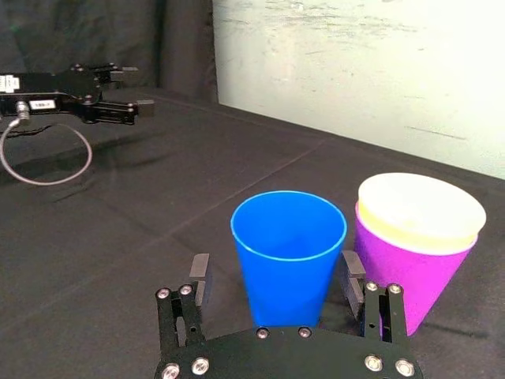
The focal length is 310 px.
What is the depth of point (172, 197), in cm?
34.9
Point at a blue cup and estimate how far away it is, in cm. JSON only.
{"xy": [289, 253], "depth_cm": 21.9}
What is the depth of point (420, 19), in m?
0.589
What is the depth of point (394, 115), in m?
0.689
